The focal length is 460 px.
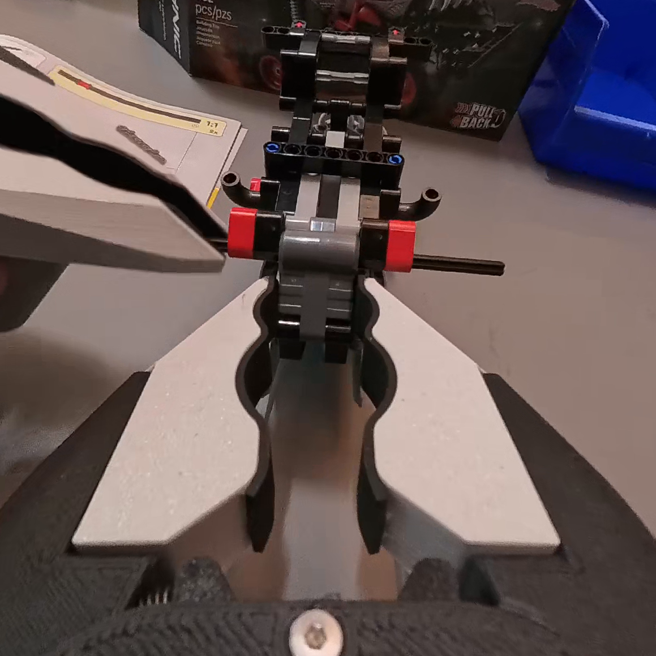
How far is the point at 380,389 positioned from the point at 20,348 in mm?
164

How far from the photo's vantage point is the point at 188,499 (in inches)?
2.68

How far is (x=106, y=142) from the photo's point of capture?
12.5cm

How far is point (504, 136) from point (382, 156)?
0.280 metres

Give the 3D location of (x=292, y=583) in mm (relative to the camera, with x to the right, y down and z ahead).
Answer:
(-13, 88, 157)

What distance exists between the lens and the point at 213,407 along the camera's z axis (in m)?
0.084

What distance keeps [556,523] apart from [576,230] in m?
0.318

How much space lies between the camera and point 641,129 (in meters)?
0.338

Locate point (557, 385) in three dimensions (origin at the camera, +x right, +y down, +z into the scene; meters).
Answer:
(0.117, 0.029, 0.237)

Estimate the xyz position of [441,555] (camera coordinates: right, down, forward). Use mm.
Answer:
(16, 33, 66)

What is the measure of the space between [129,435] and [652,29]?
69.1cm

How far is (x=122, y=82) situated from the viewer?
1.081 ft

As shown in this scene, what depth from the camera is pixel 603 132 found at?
343 mm

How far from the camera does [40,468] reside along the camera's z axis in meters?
0.072

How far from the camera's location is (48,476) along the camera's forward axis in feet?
0.232

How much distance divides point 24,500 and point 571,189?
0.407 m

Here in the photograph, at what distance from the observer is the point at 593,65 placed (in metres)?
0.554
